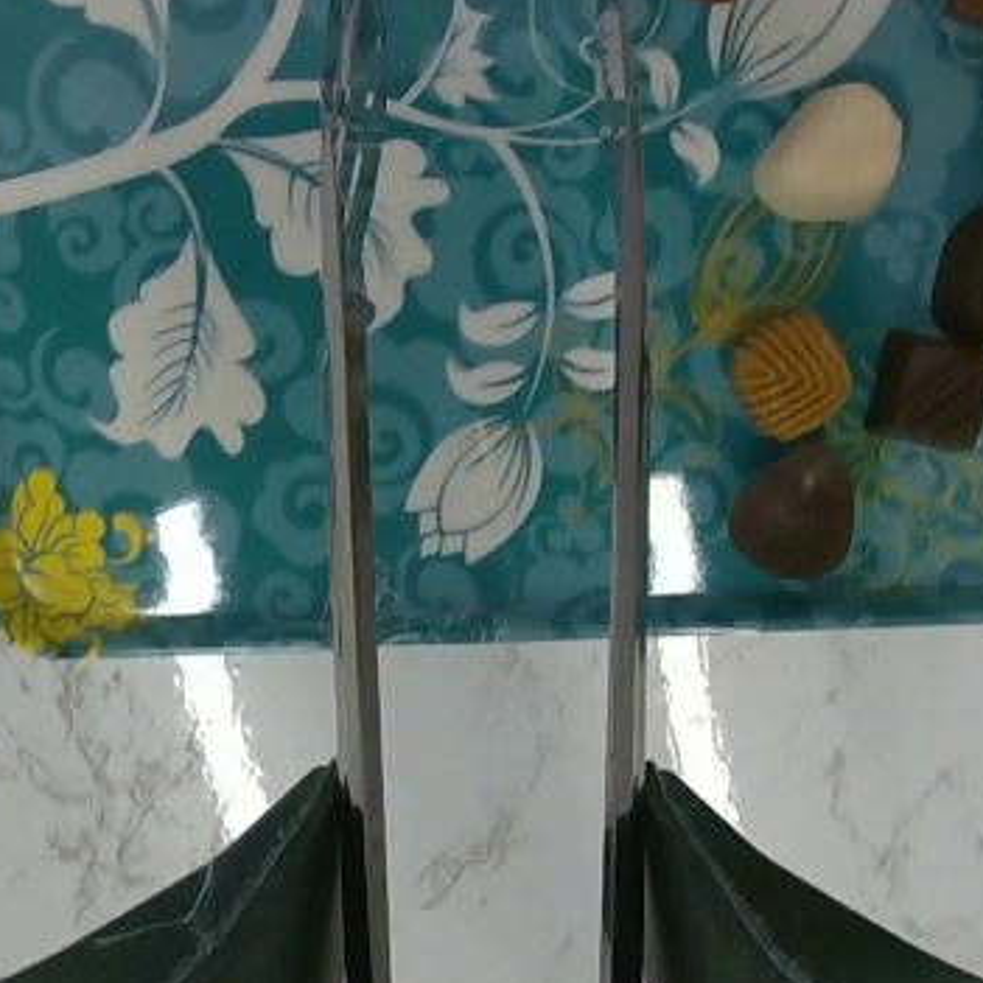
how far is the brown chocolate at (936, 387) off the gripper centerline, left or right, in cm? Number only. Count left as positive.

-10.9

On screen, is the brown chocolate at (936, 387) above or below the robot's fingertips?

above

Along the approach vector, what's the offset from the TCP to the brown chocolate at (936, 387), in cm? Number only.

14.0

